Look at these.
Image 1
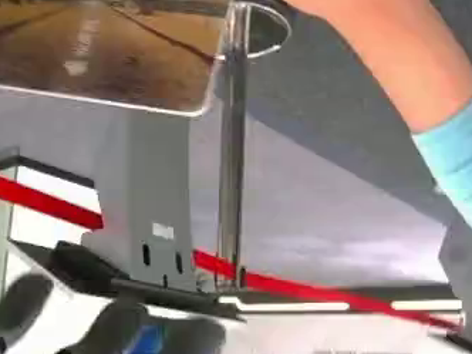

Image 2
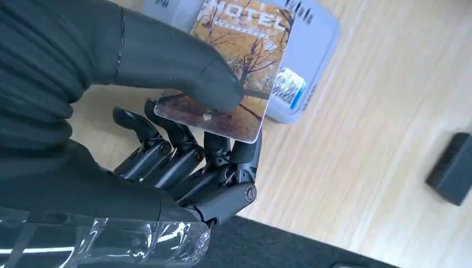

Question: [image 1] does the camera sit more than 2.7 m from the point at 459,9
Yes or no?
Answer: no

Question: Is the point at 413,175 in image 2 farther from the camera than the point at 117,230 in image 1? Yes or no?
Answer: no

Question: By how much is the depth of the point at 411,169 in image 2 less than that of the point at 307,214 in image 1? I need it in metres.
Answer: 4.29

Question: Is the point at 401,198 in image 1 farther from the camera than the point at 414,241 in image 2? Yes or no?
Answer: yes

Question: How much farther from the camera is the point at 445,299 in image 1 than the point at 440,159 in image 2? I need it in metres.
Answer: 6.30

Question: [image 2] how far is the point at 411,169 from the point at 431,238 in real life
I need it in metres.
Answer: 0.10

